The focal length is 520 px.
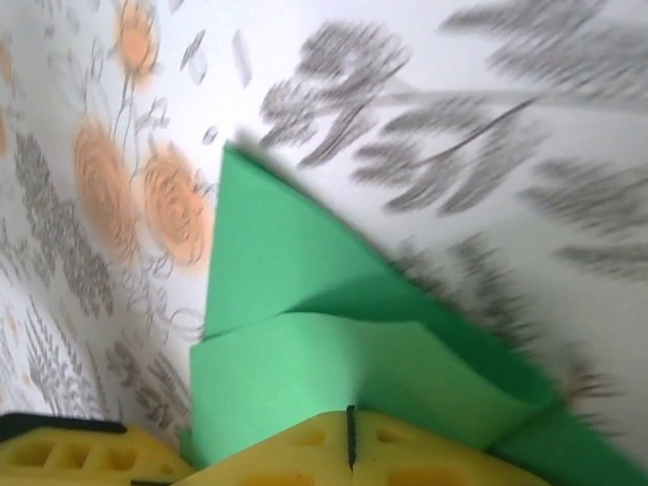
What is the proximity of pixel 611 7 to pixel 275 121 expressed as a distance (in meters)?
0.054

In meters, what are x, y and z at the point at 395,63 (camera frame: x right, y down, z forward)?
(0.009, -0.024, 0.067)

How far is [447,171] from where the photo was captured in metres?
0.066

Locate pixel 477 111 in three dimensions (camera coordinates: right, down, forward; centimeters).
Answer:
(1.8, -1.6, 6.1)

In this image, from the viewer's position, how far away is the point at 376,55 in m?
0.069

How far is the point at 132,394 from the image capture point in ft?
0.611

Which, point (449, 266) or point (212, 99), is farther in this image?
point (212, 99)

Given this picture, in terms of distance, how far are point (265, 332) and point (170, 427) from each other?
84 mm

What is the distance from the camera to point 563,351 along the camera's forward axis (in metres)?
0.061

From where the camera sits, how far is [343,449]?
74mm

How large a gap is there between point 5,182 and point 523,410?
24.0 cm

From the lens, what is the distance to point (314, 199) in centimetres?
8.6

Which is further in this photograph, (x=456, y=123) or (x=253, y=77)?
(x=253, y=77)

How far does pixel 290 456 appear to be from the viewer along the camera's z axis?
0.073 metres

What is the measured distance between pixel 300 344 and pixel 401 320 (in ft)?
0.086

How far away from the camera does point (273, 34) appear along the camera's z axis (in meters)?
0.082

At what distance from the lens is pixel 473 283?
68 millimetres

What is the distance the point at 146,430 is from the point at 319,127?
0.485 ft

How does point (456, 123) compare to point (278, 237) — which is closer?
point (456, 123)

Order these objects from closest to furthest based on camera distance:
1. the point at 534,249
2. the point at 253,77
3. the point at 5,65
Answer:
the point at 534,249, the point at 253,77, the point at 5,65

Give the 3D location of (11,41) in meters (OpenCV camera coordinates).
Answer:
(-0.105, -0.068, 0.175)

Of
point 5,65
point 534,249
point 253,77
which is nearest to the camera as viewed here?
point 534,249
